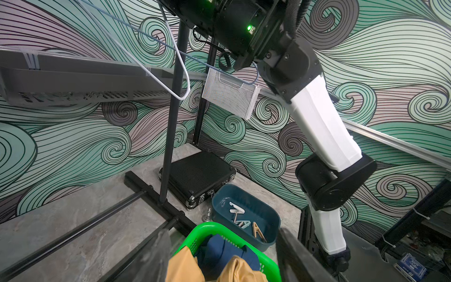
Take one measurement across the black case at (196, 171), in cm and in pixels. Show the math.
True span: about 20.8 cm
Opposite edges: (184, 157), (214, 193)
Span in pixels = sqrt((214 - 184)^2 + (193 - 157)^2) = 47 px
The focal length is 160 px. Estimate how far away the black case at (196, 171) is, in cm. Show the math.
Distance from the camera = focal length * true span / span in pixels = 160 * 20.8 / 47 = 70.8 cm
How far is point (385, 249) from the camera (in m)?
0.651
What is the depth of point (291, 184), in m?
0.813
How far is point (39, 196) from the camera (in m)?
0.475
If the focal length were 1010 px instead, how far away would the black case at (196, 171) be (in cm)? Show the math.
Distance from the camera = focal length * true span / span in pixels = 1010 * 20.8 / 47 = 447.0 cm
